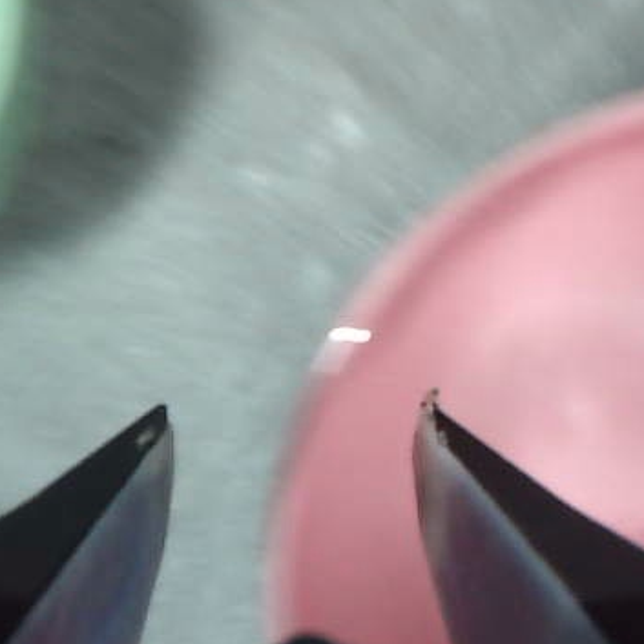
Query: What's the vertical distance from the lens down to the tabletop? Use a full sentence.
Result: The lens's height over the tabletop is 8.9 inches.
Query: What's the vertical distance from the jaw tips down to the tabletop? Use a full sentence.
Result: The fingertips are 4.0 inches off the tabletop.
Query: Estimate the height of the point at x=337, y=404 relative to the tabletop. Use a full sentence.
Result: Relative to the tabletop, the height of the point at x=337, y=404 is 2.2 inches.
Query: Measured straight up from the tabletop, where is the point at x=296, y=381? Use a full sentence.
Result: Relative to the tabletop, the height of the point at x=296, y=381 is 0.0 inches.
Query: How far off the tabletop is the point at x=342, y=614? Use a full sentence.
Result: Relative to the tabletop, the height of the point at x=342, y=614 is 2.4 inches.
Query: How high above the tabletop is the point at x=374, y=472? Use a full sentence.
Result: The point at x=374, y=472 is 1.8 inches above the tabletop.
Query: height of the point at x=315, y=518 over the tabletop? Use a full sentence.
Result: Measured up from the tabletop, the point at x=315, y=518 is at 2.3 inches.
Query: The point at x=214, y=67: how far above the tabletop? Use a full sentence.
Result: Relative to the tabletop, the height of the point at x=214, y=67 is 0.0 inches.
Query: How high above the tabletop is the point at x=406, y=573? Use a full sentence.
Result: Measured up from the tabletop, the point at x=406, y=573 is at 1.9 inches.
